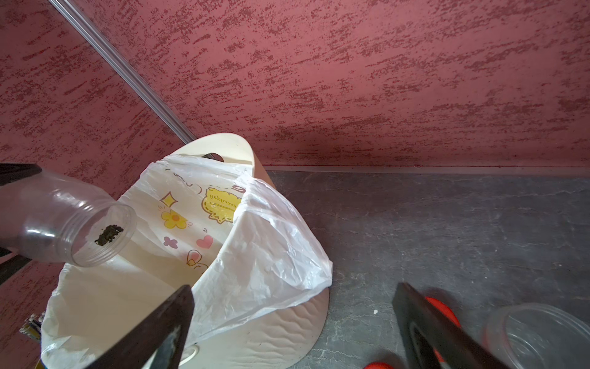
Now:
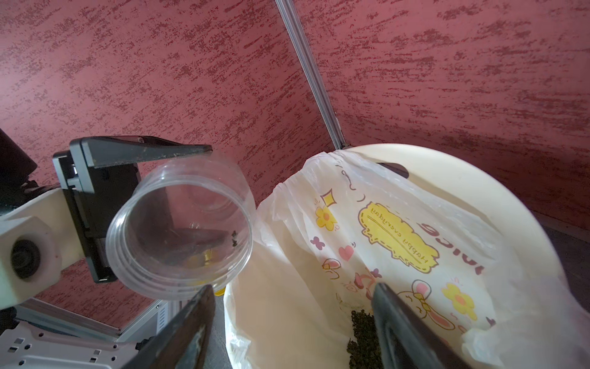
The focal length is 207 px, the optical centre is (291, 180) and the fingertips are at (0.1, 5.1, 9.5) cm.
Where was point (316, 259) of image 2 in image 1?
[177, 259]
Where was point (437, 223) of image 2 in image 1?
[236, 181]
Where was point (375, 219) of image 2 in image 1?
[215, 202]
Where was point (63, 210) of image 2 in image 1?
out of view
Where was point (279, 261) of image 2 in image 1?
[128, 273]
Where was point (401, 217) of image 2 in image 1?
[227, 191]
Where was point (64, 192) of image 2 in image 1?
out of view
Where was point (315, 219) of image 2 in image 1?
[163, 222]
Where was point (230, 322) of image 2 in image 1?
[50, 337]
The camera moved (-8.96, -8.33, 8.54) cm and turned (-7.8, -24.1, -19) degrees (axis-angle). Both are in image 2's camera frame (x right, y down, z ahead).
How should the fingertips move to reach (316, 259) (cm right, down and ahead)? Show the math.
Match in image 1: (177, 259)
Lens distortion: small
Corrected for the turn = (177, 259) rotated by (7.8, 24.1, 19) degrees = (263, 199)
Parallax in y = 199 − 259 = -60 px
Pixels from centre = 199 − 180 = 19 px
Depth = (focal length × move down − pixels from centre × move ahead) ÷ parallax = (207 × (-8.33) − 19 × 8.54) ÷ (-60) = (-1724.31 − 162.26) ÷ (-60) = -1886.57 ÷ (-60) = 31.4 cm
Right of the camera ≈ 3.7 cm
Down from the camera ≈ 11.1 cm
Offset = (right, down, depth) − fingertips = (3.7, 11.1, 31.4) − (0.1, 5.1, 9.5) = (3.6, 6.0, 21.9) cm
Between the fingers? no
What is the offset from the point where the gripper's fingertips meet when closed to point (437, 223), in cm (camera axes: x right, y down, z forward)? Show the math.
Match in image 1: (236, 181)
Lens distortion: small
Corrected for the turn = (236, 181) rotated by (7.8, 24.1, 19) degrees = (330, 150)
Parallax in x = 330 − 437 = -107 px
Pixels from centre = 330 − 291 = 39 px
Depth = (focal length × move right − pixels from centre × move ahead) ÷ parallax = (207 × (-8.96) − 39 × 8.54) ÷ (-107) = (-1854.72 − 333.06) ÷ (-107) = -2187.78 ÷ (-107) = 20.4 cm
Right of the camera ≈ 14.4 cm
Down from the camera ≈ 4.0 cm
Offset = (right, down, depth) − fingertips = (14.4, 4.0, 20.4) − (0.1, 5.1, 9.5) = (14.3, -1.1, 10.9) cm
Between the fingers? no
